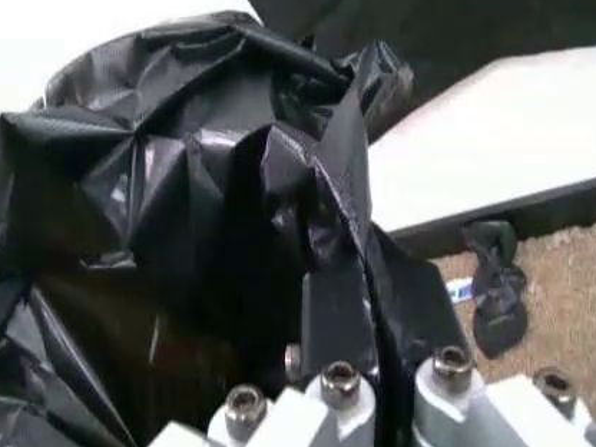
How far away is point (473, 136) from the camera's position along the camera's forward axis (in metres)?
0.51

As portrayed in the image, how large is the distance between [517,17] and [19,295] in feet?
1.28

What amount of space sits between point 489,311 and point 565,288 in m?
0.09

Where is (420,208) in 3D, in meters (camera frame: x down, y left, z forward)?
(-0.014, -0.161, 0.607)

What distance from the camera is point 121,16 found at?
0.55m

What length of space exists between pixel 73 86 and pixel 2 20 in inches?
20.81

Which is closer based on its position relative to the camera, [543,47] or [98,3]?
[543,47]

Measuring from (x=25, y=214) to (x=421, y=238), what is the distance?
51.0cm

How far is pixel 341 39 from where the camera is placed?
440mm

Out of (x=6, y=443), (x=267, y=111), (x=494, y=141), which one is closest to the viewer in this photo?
(x=267, y=111)

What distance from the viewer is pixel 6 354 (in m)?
0.23

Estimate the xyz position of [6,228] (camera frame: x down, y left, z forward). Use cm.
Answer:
(0.2, 13.7, 22.2)

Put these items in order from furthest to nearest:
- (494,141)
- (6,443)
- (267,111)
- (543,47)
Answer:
(494,141) > (543,47) > (6,443) > (267,111)

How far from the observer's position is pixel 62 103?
19.3cm

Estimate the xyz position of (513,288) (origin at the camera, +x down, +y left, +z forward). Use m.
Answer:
(0.059, -0.259, 0.549)

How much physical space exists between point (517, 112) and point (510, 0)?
12.2 cm

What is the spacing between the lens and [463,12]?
40.1 cm

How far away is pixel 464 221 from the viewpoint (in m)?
0.59

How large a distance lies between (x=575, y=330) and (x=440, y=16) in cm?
29.3

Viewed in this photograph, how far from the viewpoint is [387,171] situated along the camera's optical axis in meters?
0.58

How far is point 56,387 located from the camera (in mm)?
230

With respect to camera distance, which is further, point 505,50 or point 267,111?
point 505,50

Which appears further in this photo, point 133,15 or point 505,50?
point 133,15
